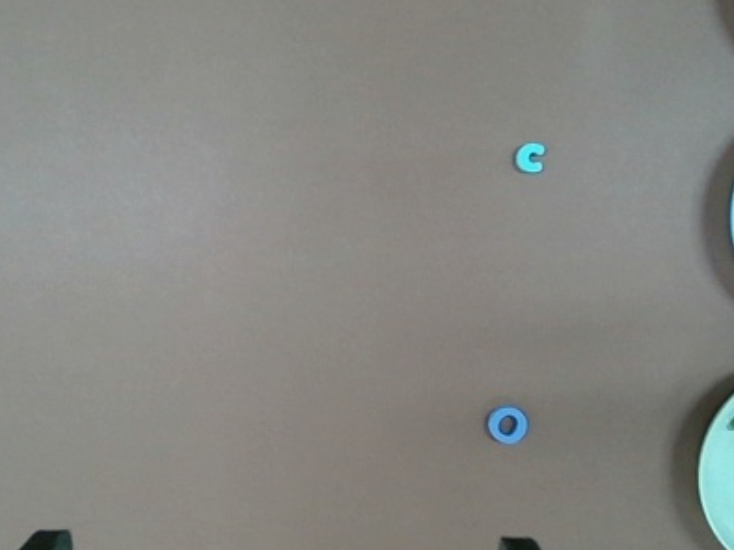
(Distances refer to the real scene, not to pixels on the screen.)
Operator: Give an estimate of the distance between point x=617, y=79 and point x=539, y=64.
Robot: 69 mm
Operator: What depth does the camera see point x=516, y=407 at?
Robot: 648 mm
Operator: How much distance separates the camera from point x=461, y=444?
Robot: 647 mm
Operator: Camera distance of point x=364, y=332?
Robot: 638 mm
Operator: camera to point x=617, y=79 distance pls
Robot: 640 mm
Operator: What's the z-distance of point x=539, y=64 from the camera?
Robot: 636 mm
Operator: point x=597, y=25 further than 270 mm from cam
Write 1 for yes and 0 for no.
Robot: 1
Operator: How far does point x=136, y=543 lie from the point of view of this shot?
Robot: 637 mm
